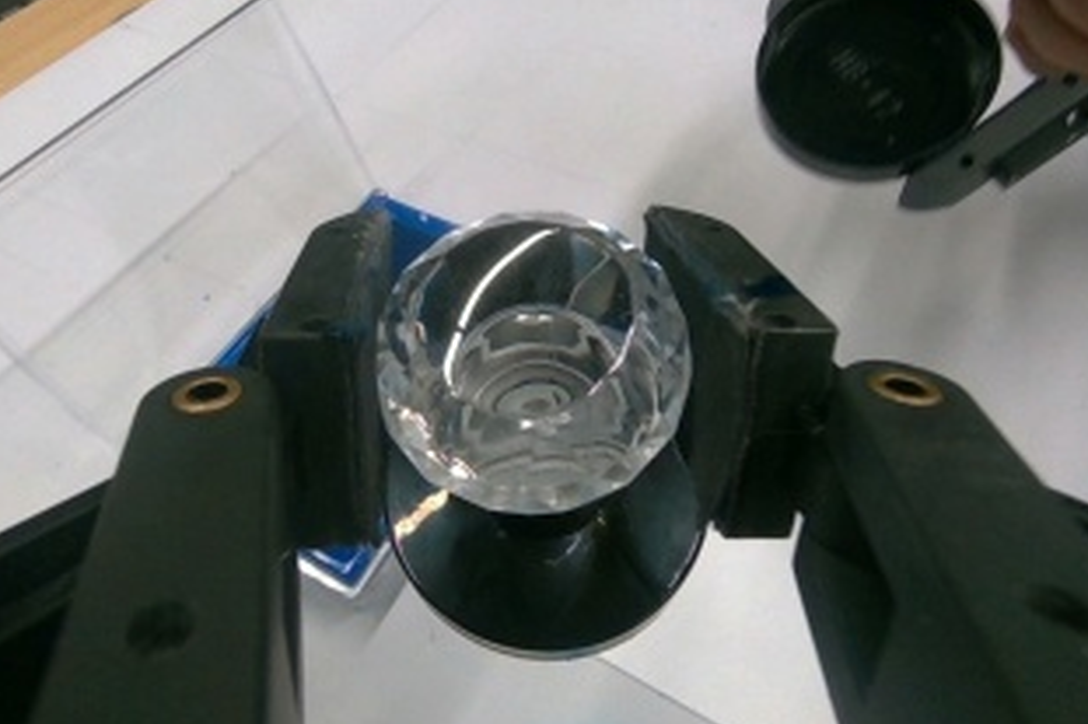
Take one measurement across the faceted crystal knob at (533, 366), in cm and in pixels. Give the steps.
Real size ≈ 3.7 cm
Edges: (533, 215), (533, 512)
Size in pixels = 512 − 215 = 297 px
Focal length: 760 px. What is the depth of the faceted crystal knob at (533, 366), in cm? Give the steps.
Depth = focal length × real size / size in pixels = 760 × 3.7 / 297 = 9.5 cm
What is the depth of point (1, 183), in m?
0.197
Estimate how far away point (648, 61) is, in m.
0.381
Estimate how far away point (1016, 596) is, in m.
0.053
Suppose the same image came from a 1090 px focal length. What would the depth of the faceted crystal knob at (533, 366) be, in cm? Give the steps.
Depth = focal length × real size / size in pixels = 1090 × 3.7 / 297 = 13.6 cm
